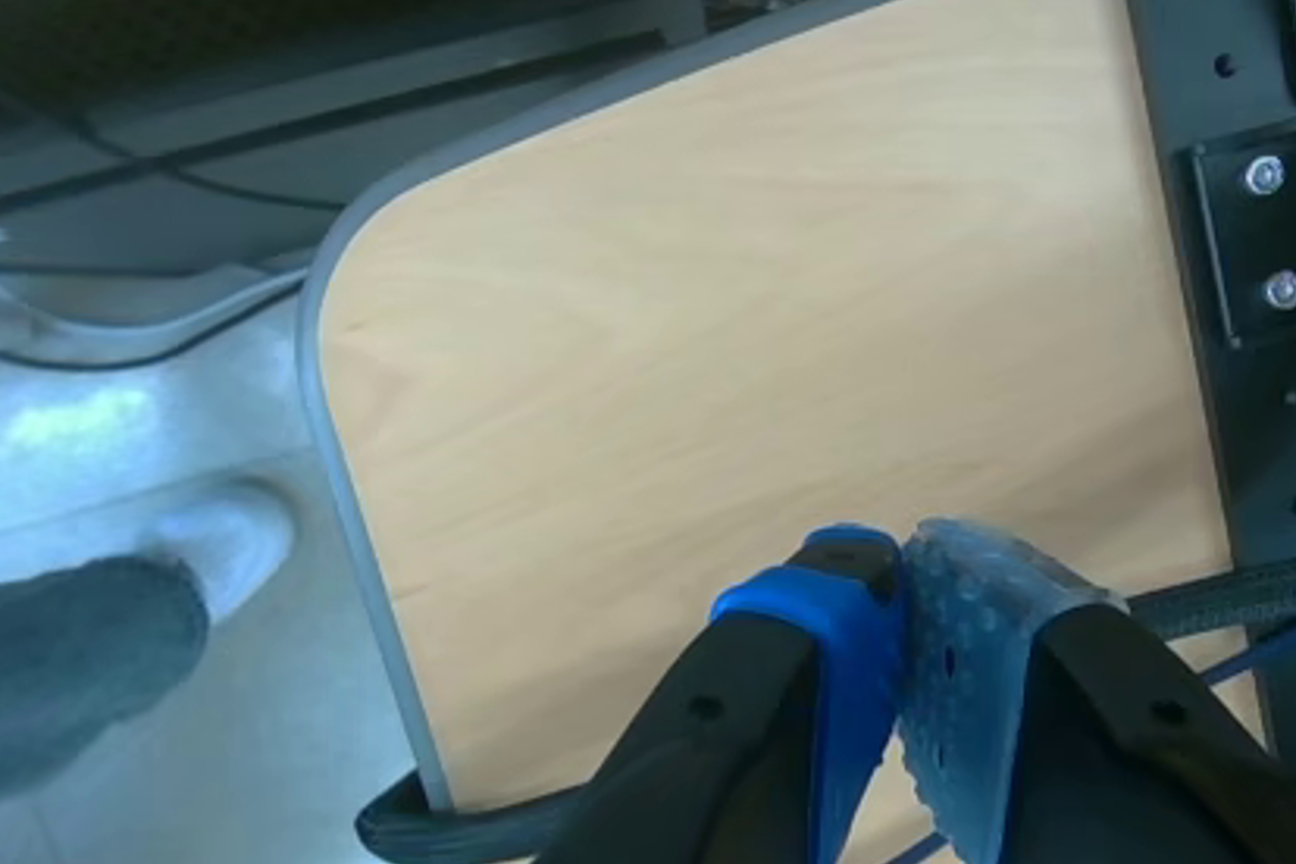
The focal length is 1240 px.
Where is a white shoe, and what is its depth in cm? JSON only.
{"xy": [233, 536], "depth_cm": 104.1}
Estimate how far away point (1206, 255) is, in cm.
32.5
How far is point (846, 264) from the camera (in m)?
0.333
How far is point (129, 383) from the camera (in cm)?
108.6
